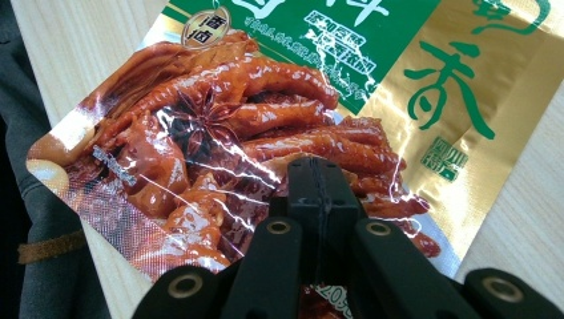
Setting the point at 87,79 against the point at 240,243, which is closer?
the point at 240,243

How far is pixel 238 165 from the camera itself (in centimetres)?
10.5

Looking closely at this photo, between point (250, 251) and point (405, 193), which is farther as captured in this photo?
point (405, 193)

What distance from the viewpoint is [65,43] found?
14.7 cm

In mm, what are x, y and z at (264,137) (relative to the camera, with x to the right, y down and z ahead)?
(-6, -9, 110)

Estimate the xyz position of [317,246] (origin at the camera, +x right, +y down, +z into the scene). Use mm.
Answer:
(10, 23, 79)

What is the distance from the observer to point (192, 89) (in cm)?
11.6

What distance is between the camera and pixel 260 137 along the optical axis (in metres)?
0.110

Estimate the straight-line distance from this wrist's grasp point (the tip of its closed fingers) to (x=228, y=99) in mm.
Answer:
44

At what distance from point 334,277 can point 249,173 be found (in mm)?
44

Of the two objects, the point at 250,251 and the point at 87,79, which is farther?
the point at 87,79

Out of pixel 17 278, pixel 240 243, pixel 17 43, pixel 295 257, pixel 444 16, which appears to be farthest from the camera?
pixel 17 43

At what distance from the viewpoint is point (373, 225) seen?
0.239 ft

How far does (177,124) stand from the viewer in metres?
0.113

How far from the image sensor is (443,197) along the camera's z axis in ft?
0.348

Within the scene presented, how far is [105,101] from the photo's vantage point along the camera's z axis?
124 millimetres

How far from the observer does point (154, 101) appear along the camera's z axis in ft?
0.385

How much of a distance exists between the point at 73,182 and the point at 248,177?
0.238 ft

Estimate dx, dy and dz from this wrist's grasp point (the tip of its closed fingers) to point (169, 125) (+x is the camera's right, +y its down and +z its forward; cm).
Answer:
(-5.3, -2.2, 0.1)

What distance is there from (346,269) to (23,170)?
230 millimetres

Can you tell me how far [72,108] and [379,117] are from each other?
0.138 metres

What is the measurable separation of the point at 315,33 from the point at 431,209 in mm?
84

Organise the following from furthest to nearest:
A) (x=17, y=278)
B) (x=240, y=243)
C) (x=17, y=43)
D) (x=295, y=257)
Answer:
1. (x=17, y=43)
2. (x=17, y=278)
3. (x=240, y=243)
4. (x=295, y=257)

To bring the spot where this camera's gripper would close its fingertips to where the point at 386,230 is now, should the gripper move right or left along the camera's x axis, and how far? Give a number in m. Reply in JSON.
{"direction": "right", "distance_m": 0.017}

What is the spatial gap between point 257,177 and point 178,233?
3.6 centimetres

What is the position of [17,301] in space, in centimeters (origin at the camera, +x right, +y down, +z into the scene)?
(-16.1, 8.6, 17.6)

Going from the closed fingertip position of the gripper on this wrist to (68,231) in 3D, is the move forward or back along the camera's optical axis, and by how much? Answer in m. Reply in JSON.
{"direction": "forward", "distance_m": 0.077}
